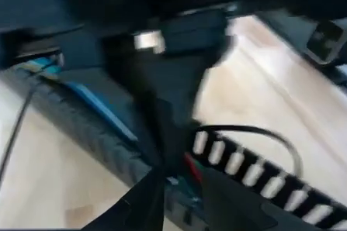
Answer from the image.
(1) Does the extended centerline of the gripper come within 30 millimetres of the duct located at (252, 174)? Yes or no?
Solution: No
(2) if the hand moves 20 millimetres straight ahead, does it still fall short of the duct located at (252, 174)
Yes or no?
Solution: Yes
